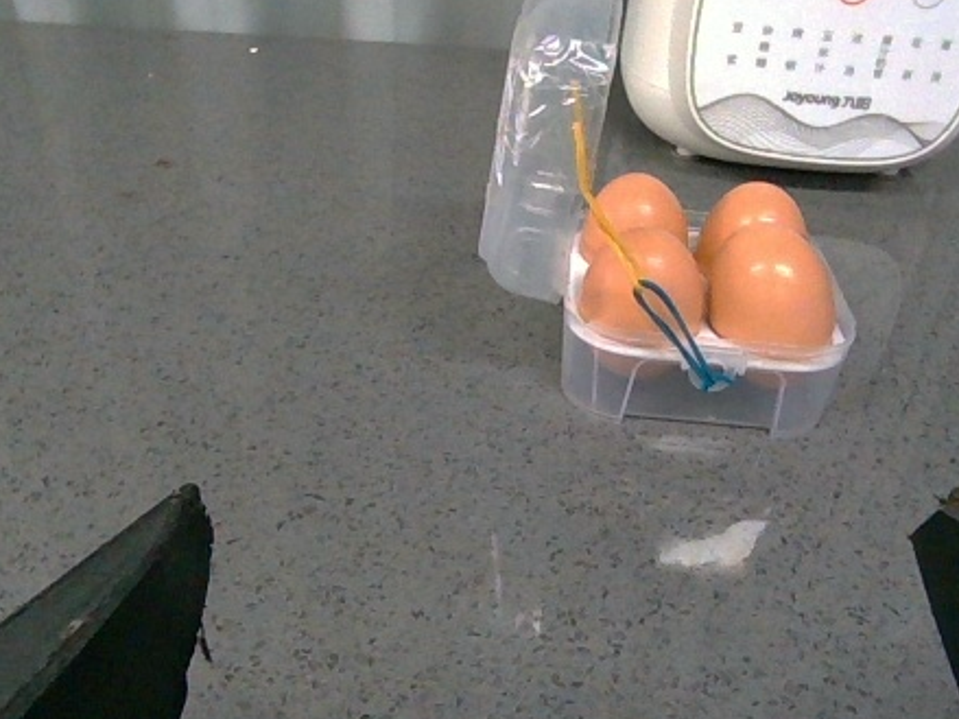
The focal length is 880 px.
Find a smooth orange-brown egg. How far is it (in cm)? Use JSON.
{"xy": [772, 280], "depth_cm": 28.4}
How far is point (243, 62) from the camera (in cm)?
67.4
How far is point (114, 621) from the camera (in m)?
0.078
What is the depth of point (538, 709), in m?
0.209
